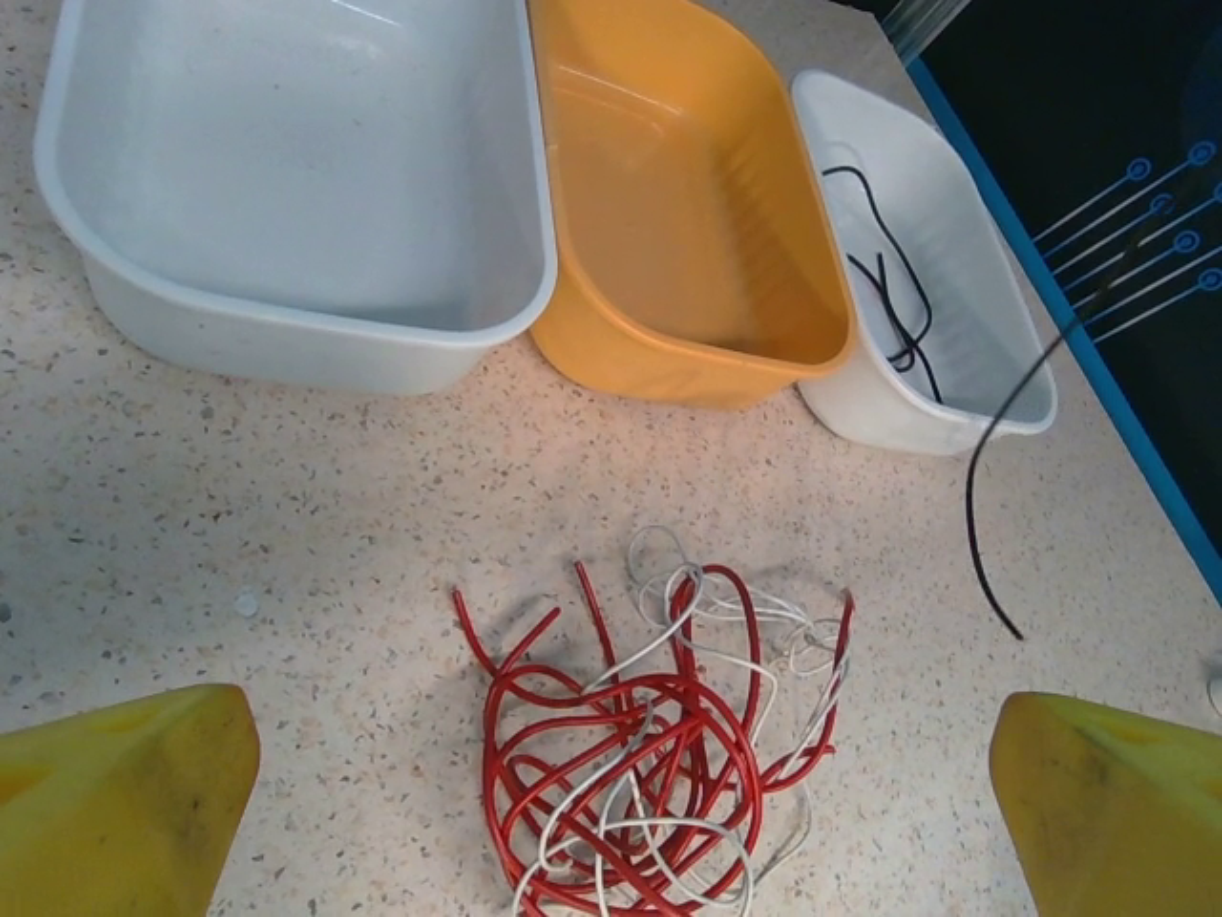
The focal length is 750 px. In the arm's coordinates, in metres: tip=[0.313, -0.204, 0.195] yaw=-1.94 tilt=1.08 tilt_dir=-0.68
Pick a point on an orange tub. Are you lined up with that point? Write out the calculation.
Orange tub: pixel (701, 291)
Where the gripper would land, going straight down: (336, 816)
Gap right in the picture ≈ 0.145 m
Gap up in the picture ≈ 0.271 m
Picture right, in the arm's axes = (cos(yaw), sin(yaw)) = (cos(-1.94), sin(-1.94)) = (-0.361, -0.933)
Picture up, in the arm's axes = (-sin(yaw), cos(yaw)) = (0.933, -0.361)
Move = gap right × picture right + gap up × picture up = 0.145 × (-0.361, -0.933) + 0.271 × (0.933, -0.361) = (0.200, -0.233) m
Goal = tip + move = (0.313, -0.204) + (0.200, -0.233) = (0.513, -0.437) m
Length of the move = √(0.200² + (-0.233)²) = 0.307 m
Lined up (within 0.02 m)? 0.307 ≥ 0.02, so no
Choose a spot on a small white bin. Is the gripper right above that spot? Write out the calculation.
Small white bin: pixel (294, 190)
Where the gripper would land, going straight down: (336, 816)
Gap right in the picture ≈ -0.064 m
Gap up in the picture ≈ 0.238 m
Picture right, in the arm's axes = (cos(yaw), sin(yaw)) = (cos(-1.94), sin(-1.94)) = (-0.361, -0.933)
Picture up, in the arm's axes = (-sin(yaw), cos(yaw)) = (0.933, -0.361)
Move = gap right × picture right + gap up × picture up = -0.064 × (-0.361, -0.933) + 0.238 × (0.933, -0.361) = (0.245, -0.026) m
Goal = tip + move = (0.313, -0.204) + (0.245, -0.026) = (0.558, -0.230) m
Length of the move = √(0.245² + (-0.026)²) = 0.246 m
Lined up (within 0.02 m)? 0.246 ≥ 0.02, so no
